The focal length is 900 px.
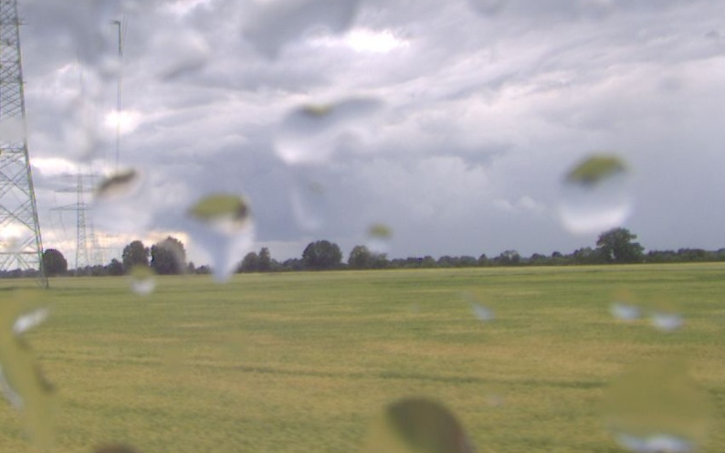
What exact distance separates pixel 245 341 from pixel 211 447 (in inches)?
809

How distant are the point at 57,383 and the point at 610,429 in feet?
35.7

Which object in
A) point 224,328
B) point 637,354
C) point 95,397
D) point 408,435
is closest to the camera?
point 408,435

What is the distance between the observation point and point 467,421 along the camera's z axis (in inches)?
509

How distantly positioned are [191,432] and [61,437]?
1.72 metres

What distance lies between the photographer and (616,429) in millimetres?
12427

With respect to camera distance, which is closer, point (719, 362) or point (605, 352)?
point (719, 362)

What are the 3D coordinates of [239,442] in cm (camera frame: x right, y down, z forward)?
(-152, 257, 1086)

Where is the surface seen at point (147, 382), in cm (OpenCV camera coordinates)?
(-457, 317, 1850)

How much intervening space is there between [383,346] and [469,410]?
44.7 feet

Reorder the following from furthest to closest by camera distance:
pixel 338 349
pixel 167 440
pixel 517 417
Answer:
pixel 338 349, pixel 517 417, pixel 167 440

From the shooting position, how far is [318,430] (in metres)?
12.1

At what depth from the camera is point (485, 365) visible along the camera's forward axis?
2132 centimetres

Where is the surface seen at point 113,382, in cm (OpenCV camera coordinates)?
(-521, 312, 1813)

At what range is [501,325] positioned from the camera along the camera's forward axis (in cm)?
3767

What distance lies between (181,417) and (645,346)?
57.7ft

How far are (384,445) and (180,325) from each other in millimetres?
30776

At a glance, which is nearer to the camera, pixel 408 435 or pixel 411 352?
pixel 408 435

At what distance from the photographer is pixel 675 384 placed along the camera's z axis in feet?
57.8

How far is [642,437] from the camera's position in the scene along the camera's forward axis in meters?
11.8

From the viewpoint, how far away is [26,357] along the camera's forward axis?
2360 centimetres

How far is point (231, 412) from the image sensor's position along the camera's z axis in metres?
13.5

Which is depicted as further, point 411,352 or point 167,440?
point 411,352
